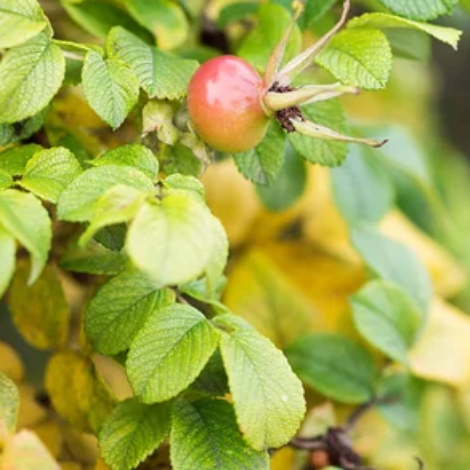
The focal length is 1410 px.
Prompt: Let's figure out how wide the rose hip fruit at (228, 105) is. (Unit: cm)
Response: 2.2 cm

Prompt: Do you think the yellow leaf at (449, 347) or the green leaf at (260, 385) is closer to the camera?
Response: the green leaf

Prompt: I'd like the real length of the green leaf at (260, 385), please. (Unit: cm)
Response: 3.0 cm

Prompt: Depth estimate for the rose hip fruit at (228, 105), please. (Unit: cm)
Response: 31.3 cm

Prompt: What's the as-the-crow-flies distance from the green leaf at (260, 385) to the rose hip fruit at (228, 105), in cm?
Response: 6.2 cm

